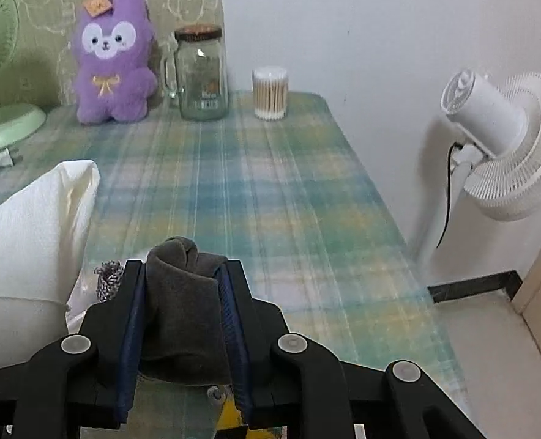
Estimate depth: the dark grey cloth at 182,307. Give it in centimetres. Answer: 11.5 centimetres.
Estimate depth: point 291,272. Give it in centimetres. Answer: 33.2 centimetres.
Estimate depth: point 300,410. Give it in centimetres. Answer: 6.7 centimetres.
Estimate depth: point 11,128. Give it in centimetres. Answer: 50.8 centimetres.
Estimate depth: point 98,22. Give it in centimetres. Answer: 49.6 centimetres.
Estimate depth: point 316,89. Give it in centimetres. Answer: 68.4 centimetres.
